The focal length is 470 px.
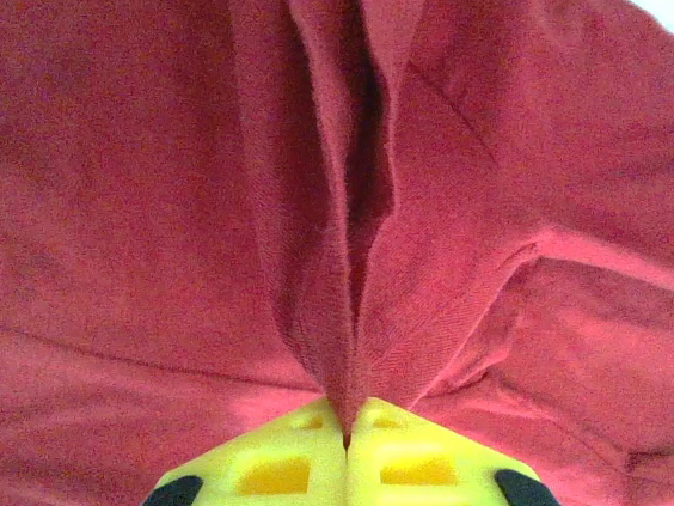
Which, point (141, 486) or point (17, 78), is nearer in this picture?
point (17, 78)

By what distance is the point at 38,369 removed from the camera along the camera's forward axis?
17.3 cm

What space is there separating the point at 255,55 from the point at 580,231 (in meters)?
0.145

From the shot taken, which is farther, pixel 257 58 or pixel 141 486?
pixel 141 486

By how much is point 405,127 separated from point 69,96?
0.375ft

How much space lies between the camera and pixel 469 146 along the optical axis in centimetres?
17.8

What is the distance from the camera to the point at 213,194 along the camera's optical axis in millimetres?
171

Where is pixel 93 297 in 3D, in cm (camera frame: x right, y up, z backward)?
(-8.9, -1.6, -17.1)

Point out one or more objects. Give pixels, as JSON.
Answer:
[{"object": "red cloth", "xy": [351, 262]}]

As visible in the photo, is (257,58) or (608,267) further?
(608,267)

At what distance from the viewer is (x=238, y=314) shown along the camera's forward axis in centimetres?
18.4

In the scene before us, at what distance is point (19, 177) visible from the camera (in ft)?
0.513

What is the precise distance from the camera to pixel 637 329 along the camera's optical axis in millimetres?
239

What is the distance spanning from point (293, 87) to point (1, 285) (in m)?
0.123

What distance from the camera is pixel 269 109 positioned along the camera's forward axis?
0.136 meters

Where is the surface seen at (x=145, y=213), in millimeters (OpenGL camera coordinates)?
(-68, 14, -167)

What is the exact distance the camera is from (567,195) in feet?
0.628

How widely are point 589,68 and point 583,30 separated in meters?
0.015
